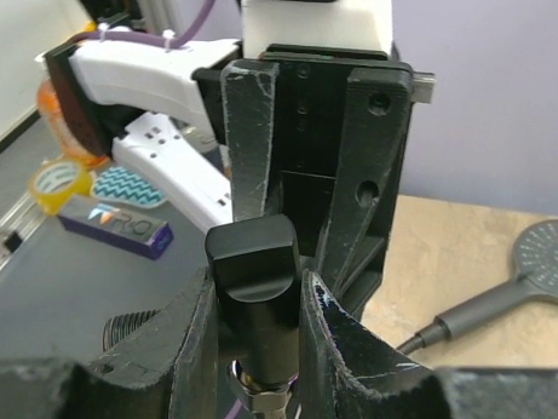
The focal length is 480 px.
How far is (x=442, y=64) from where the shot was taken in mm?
609

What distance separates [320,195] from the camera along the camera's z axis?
8.38 inches

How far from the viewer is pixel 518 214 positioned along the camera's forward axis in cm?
67.0

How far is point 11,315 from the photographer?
2.146ft

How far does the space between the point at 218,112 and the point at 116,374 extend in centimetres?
28.1

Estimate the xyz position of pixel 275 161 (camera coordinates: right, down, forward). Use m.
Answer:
(-0.002, -0.019, 0.195)

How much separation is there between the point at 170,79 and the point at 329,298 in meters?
0.286

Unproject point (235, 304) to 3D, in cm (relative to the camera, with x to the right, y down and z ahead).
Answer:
(-1.2, 2.6, 12.7)

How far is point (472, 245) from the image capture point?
64.4 centimetres

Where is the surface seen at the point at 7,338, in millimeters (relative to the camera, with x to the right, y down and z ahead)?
(-368, 175, 625)

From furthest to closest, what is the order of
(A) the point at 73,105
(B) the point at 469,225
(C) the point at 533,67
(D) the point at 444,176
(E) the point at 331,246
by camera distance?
1. (D) the point at 444,176
2. (B) the point at 469,225
3. (C) the point at 533,67
4. (A) the point at 73,105
5. (E) the point at 331,246

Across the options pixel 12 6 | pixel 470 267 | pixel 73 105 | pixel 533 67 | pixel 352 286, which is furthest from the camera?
pixel 12 6

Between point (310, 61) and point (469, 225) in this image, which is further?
point (469, 225)

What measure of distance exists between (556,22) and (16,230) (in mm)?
792

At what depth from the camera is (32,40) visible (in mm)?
2389

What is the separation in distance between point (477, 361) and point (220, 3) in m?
0.554

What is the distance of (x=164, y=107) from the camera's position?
38.6cm

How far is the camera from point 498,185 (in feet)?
2.309

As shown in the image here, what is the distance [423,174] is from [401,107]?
23.39 inches

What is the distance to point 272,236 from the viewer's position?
128mm

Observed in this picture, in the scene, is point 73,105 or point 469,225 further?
point 469,225

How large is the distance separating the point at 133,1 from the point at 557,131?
123.6 cm

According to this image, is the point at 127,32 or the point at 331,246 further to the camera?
the point at 127,32
